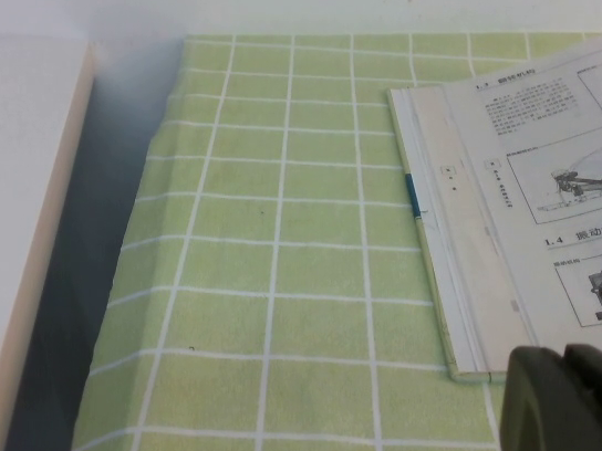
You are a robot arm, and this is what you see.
From the camera's viewpoint, the closer of point (487, 4) and point (87, 318) is point (487, 4).
The segment joining point (87, 318) and point (344, 220) has a length of 0.56 m.
Looking at point (66, 315) and point (344, 220), what sits nearer the lens is point (344, 220).
Point (509, 168) appears at a camera distance of 0.42 m.
From the lens, point (227, 172) is about 0.44 m away.
Point (479, 81) sits 0.51 m from the camera.
Between point (227, 172) and point (509, 168), the distance is 0.18 m.
